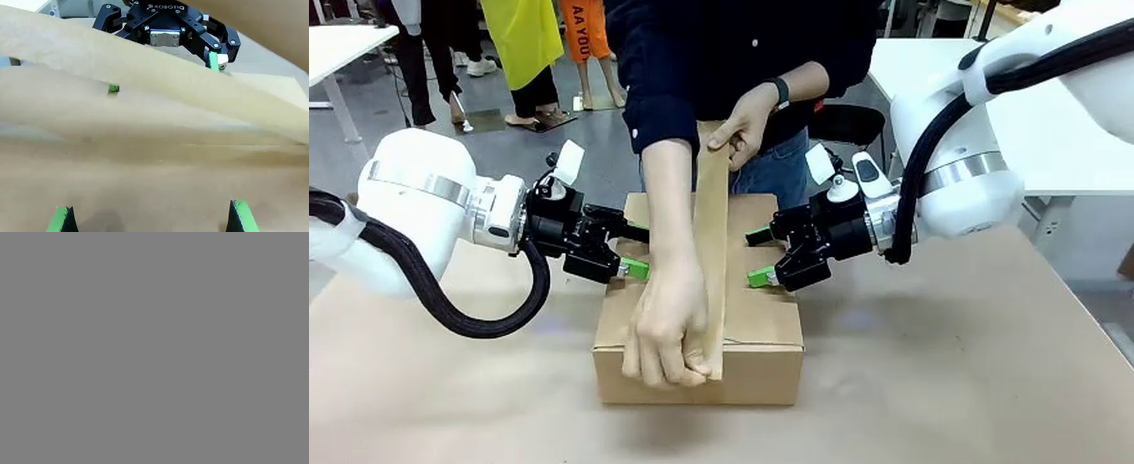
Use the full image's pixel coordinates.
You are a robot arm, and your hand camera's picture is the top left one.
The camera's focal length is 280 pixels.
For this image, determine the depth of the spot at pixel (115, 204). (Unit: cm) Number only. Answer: 16.7
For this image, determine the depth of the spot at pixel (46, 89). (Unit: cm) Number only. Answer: 26.2
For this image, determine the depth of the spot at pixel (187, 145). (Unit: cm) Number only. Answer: 21.1
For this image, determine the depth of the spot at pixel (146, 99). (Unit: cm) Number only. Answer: 25.5
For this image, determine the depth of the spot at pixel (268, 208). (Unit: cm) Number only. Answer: 17.0
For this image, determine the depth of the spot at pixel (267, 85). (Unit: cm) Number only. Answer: 29.1
